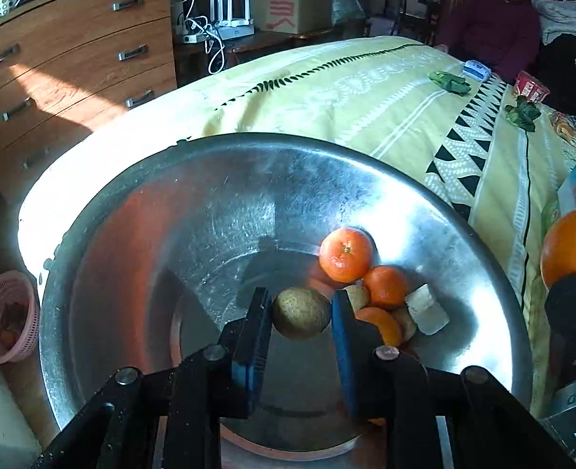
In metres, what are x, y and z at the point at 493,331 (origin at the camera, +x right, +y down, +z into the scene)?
(0.138, 0.068, 0.158)

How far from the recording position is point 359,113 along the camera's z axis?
433mm

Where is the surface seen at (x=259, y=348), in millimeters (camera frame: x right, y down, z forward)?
(-9, 35, 85)

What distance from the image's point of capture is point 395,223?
0.772 ft

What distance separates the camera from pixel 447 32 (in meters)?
1.061

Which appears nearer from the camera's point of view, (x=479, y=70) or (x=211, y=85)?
(x=211, y=85)

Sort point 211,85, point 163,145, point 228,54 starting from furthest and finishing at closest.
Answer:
point 228,54
point 211,85
point 163,145

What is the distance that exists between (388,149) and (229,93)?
262 mm

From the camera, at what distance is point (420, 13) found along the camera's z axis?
3010mm

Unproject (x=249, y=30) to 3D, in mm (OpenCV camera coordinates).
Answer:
(-201, -970, 1160)

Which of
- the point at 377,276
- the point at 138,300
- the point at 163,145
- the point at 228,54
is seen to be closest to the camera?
the point at 138,300

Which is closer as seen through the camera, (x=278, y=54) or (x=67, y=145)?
(x=278, y=54)

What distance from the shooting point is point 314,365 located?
7.44 inches

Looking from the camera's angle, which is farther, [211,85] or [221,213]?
[211,85]

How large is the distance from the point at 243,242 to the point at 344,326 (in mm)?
160

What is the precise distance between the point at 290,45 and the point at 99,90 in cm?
94.1

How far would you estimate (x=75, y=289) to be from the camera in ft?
0.372

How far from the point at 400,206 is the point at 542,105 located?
1.065 metres

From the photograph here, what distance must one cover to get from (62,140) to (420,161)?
994mm

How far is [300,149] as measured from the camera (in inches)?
9.12

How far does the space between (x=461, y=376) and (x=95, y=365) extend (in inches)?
5.64

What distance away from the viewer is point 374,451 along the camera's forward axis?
140mm

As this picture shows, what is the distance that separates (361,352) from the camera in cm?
8.0
